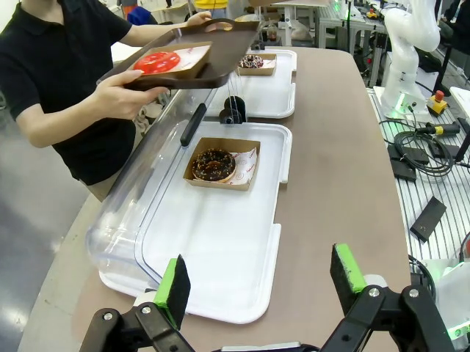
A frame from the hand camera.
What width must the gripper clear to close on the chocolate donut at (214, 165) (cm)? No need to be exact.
9 centimeters
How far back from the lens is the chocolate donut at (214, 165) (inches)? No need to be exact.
22 inches
